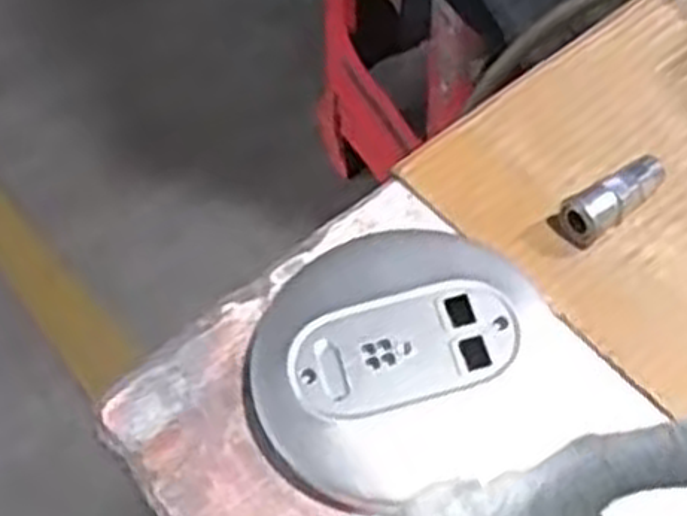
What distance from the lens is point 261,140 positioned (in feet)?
4.57

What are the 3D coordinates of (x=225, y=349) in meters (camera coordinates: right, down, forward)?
(-0.054, 0.042, 0.508)

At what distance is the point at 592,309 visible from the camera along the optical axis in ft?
1.63

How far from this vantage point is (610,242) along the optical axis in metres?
0.52

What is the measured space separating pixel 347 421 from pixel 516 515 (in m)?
0.14

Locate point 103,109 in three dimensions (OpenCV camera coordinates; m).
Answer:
(-0.296, -0.184, 1.377)

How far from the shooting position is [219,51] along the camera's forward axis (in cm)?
149.6

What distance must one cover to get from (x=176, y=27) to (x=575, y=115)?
3.360ft

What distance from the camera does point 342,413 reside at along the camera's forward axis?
1.530 feet

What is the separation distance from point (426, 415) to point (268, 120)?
962 millimetres

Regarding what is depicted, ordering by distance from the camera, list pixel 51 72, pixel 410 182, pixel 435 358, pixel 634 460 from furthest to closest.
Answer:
pixel 51 72 → pixel 410 182 → pixel 435 358 → pixel 634 460

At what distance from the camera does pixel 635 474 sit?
35.1 centimetres

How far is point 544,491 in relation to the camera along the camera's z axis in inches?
13.48

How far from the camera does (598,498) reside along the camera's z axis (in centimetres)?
34.8

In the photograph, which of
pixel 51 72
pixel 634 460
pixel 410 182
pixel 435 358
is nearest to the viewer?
pixel 634 460

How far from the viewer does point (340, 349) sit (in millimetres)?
482

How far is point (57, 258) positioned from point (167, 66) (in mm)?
314

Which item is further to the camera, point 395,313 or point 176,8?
point 176,8

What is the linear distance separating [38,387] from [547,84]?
0.86 m

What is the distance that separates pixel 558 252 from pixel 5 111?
984 mm

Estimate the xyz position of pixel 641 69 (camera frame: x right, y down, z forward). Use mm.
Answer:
(157, -99, 564)

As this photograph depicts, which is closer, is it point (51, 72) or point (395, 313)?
point (395, 313)
